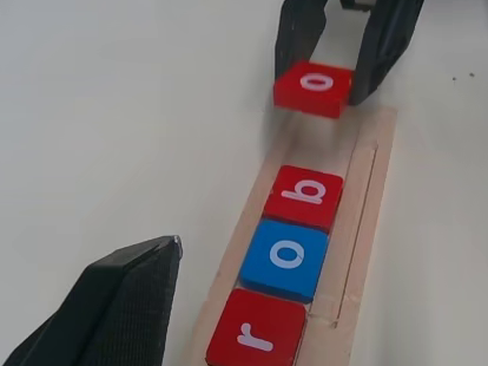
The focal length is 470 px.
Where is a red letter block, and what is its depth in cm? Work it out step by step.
Pixel: (316, 89)
Edge pixels: (277, 80), (348, 95)
Size in the image = √((348 − 277)² + (95 − 80)²) = 73 px
Physical size ≈ 3.1 cm
Distance = focal length × physical size / size in the image = 470 × 3.1 / 73 = 20.0 cm
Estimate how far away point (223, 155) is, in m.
0.24
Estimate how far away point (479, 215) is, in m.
0.21
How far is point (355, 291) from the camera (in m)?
0.19
